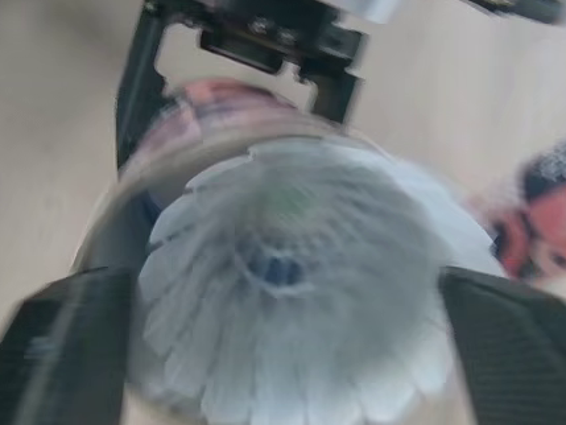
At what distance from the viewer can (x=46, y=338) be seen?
0.061 meters

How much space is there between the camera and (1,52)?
0.209 metres

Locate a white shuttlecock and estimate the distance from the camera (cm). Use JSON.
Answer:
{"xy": [286, 288], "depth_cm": 12.0}

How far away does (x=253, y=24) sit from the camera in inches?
6.33

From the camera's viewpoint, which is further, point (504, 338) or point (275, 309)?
point (275, 309)

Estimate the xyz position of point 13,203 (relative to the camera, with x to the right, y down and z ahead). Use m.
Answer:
(-0.101, -0.003, 0.185)

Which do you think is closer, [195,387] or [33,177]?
[195,387]

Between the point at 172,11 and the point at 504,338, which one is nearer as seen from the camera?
the point at 504,338

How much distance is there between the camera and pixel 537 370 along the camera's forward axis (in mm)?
71

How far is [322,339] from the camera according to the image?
0.392 feet

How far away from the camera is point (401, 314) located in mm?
118

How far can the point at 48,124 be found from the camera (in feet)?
0.677

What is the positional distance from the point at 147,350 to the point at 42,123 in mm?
143

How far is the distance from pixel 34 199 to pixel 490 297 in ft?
0.546

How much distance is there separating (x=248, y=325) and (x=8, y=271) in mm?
106

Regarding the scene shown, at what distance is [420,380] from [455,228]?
0.035m

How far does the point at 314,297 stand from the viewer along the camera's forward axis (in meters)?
0.121

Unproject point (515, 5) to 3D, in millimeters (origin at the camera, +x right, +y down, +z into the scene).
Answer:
(69, -62, 164)
